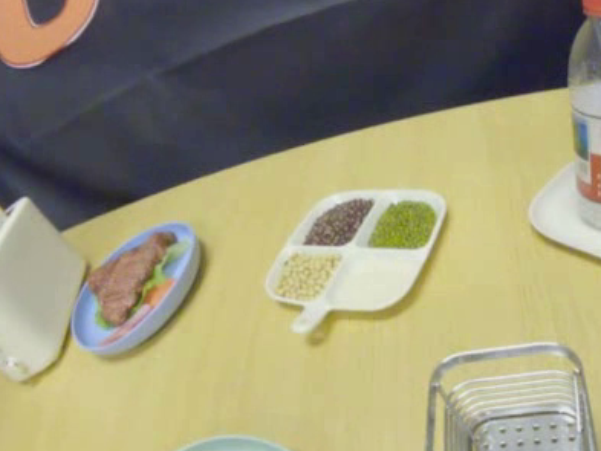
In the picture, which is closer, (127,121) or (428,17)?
(428,17)

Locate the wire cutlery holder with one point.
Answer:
(508, 438)

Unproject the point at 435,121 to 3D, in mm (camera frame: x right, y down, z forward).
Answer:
(172, -163, 640)

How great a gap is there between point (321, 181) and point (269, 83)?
29.5cm

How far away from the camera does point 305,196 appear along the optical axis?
23.62 inches

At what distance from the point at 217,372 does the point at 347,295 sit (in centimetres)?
14.3

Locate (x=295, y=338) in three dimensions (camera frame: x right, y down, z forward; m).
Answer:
(-0.007, 0.107, 0.411)

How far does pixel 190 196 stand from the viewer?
29.41 inches

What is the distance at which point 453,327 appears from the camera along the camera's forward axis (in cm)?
34.5

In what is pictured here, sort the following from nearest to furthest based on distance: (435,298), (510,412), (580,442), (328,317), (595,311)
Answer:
(580,442)
(510,412)
(595,311)
(435,298)
(328,317)

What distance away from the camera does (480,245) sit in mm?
404

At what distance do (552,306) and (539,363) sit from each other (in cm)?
5.7

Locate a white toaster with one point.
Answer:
[14, 288]

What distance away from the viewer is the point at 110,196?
971 millimetres

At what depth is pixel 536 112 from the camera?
57.0 centimetres

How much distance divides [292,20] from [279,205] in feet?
1.188

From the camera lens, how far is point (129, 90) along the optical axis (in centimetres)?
83.7

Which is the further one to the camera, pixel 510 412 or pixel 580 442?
pixel 510 412

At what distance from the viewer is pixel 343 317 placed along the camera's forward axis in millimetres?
406
